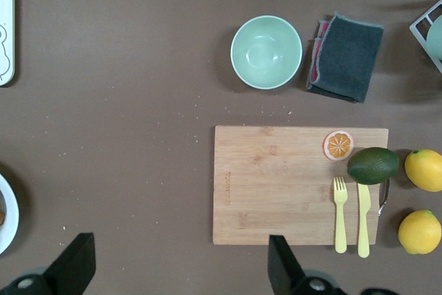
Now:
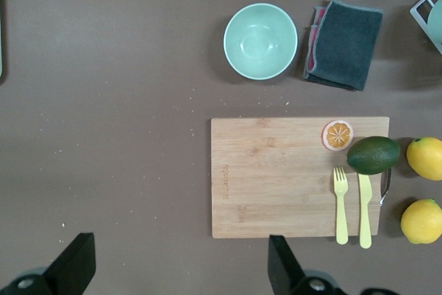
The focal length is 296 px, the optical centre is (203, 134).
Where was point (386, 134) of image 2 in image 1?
[385, 145]
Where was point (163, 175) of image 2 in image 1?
[166, 180]
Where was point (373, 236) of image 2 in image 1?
[371, 246]
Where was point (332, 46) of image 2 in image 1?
[335, 59]
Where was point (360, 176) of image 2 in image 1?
[359, 186]
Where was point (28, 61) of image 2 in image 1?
[37, 64]
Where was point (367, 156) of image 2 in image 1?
[367, 166]
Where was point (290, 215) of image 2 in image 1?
[290, 223]
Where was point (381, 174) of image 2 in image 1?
[380, 185]
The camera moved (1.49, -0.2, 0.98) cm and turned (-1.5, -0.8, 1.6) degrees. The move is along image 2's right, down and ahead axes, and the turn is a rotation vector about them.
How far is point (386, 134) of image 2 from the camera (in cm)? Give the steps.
Match in image 1: (385, 145)
Lens distortion: small
With the camera's turn undone = (385, 145) rotated by (1.5, 0.8, -1.6) degrees = (391, 132)
Disparity in x = 391 - 386 = 5 px, too small to triangulate
Depth by eye ~ 54.1 cm
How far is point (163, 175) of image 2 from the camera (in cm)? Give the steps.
Match in image 1: (166, 180)
Lens distortion: small
With the camera's turn undone = (166, 180) rotated by (1.5, 0.8, -1.6) degrees = (172, 173)
Disparity in x = 172 - 163 = 9 px, too small to triangulate
Depth by eye ~ 57.3 cm
